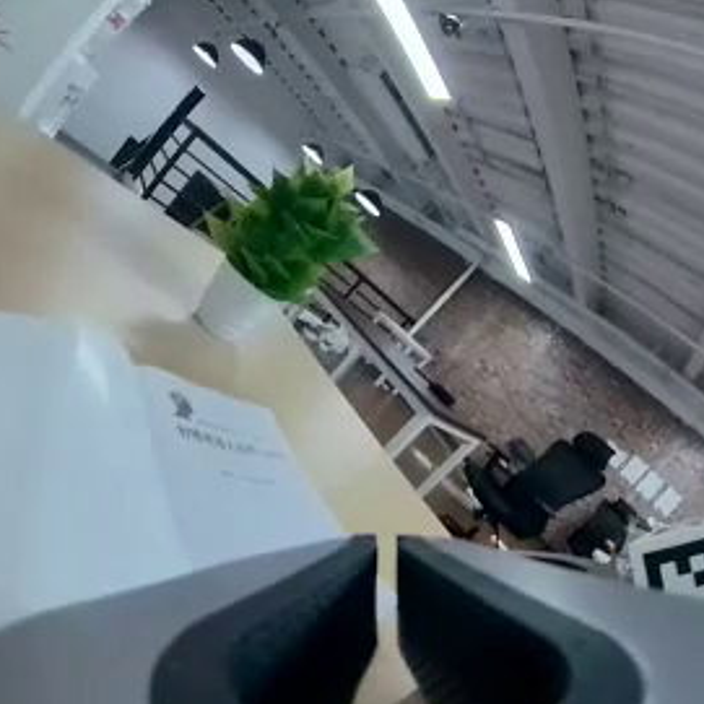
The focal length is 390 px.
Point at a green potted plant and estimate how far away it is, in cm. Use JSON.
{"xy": [294, 232], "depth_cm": 49.7}
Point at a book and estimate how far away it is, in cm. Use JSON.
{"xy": [53, 463], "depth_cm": 17.3}
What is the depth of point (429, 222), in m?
4.686
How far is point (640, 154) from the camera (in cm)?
232.3
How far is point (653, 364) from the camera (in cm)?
390.8
